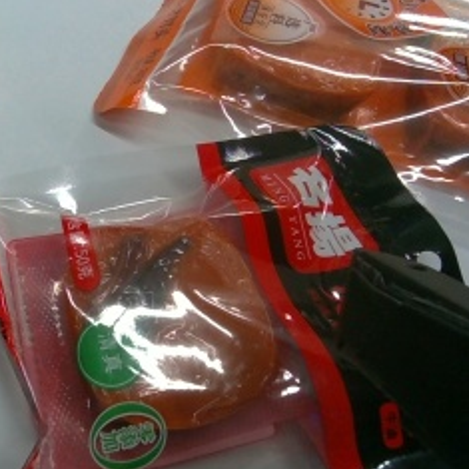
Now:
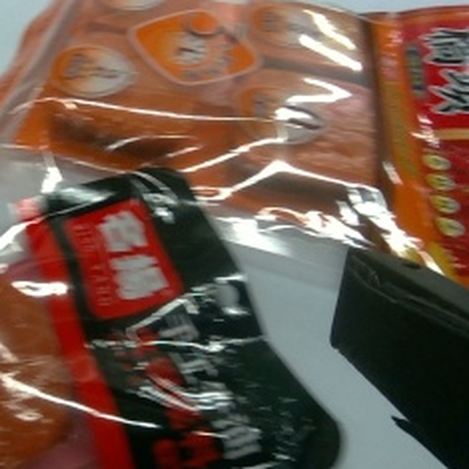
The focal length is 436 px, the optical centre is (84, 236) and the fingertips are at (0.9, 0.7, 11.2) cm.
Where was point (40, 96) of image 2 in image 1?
[215, 40]
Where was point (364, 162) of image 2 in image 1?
out of view
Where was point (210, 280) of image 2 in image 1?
[409, 247]
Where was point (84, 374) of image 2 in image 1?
[290, 326]
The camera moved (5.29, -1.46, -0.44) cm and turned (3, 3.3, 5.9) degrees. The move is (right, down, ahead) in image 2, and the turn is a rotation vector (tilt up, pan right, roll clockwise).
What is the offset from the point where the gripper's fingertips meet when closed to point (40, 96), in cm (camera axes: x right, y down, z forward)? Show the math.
In image 1: (215, 40)
Lens distortion: small
Corrected for the turn = (215, 40) rotated by (-3, -3.3, -5.9) degrees = (167, 59)
Shift in x = 167 - 40 = 127 px
Pixels from centre = 167 - 84 = 83 px
Depth = (focal length * move right - pixels from centre * move ahead) / shift = (436 * 5.29 - 83 * (-0.44)) / 127 = (2306.44 - (-36.52)) / 127 = 2342.96 / 127 = 18.4 cm
Right of the camera = (x - centre x) * depth / focal length = (40 - 84) * 18.4 / 436 = -1.9 cm
Down from the camera = (y - centre y) * depth / focal length = (96 - 236) * 18.4 / 436 = -5.9 cm
Offset = (right, down, depth) - fingertips = (-1.9, -5.9, 18.4) - (0.9, 0.7, 11.2) = (-2.8, -6.6, 7.2) cm
Between the fingers? no
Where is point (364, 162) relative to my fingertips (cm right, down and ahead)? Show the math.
In image 1: out of view, so can't triangulate
Depth by eye ≈ 17.3 cm
Right of the camera = (x - centre x) * depth / focal length = (364 - 84) * 17.3 / 436 = 11.1 cm
Down from the camera = (y - centre y) * depth / focal length = (162 - 236) * 17.3 / 436 = -2.9 cm
Offset = (right, down, depth) - fingertips = (11.1, -2.9, 17.3) - (0.9, 0.7, 11.2) = (10.2, -3.6, 6.1) cm
Between the fingers? no
